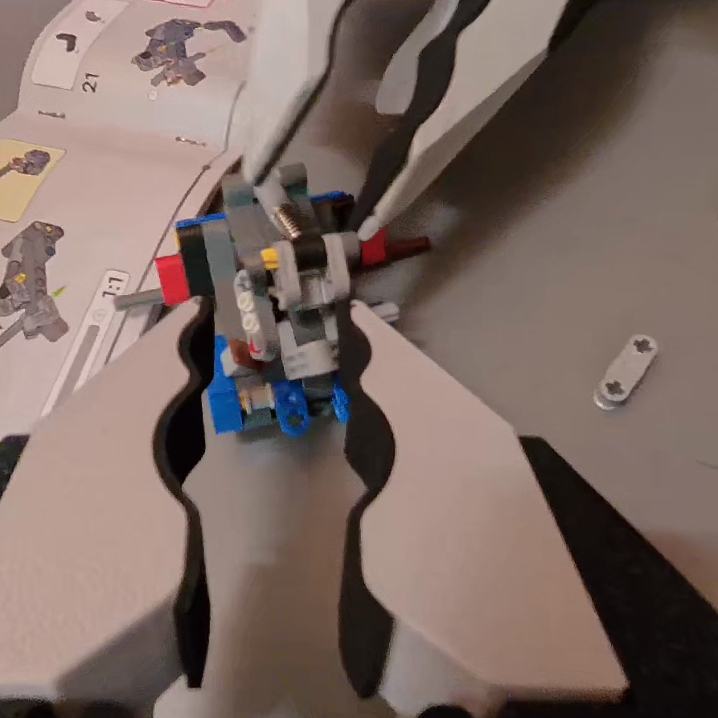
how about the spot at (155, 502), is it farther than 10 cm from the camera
No
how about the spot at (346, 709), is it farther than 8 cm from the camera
Yes
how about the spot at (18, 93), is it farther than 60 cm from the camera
No
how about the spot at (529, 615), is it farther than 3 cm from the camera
Yes
